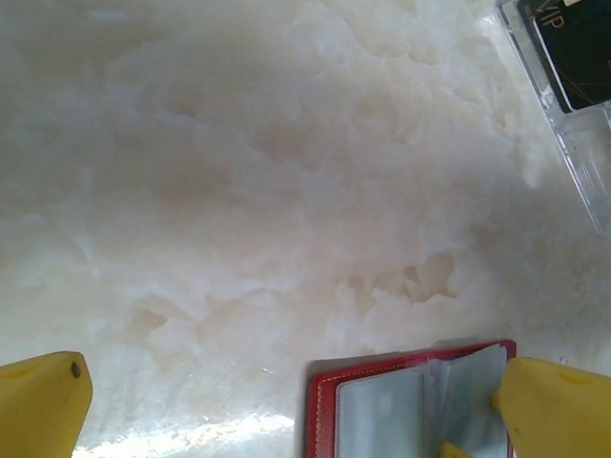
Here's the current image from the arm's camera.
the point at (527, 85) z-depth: 10.6 inches
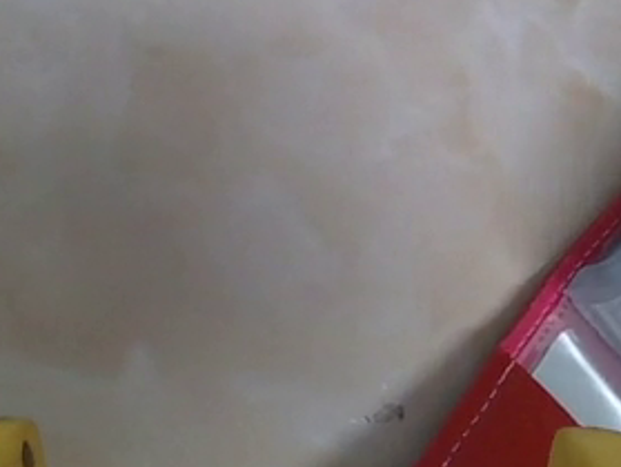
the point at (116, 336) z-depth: 5.4 inches
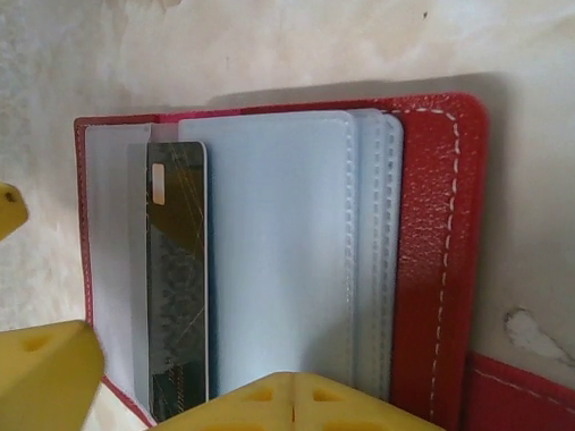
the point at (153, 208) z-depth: 5.0 inches
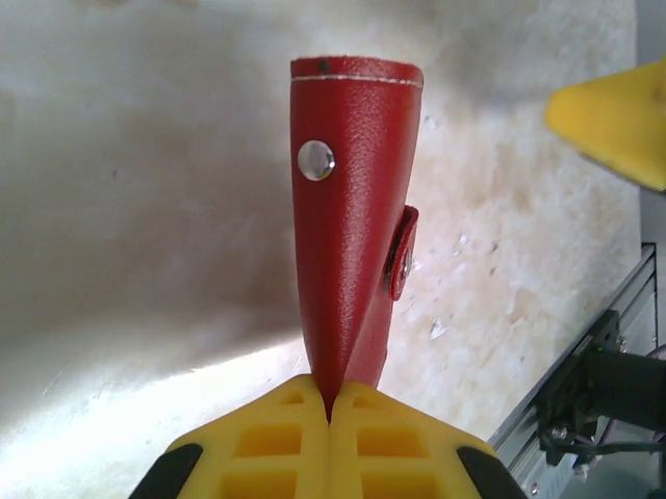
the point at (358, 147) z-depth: 2.6 inches
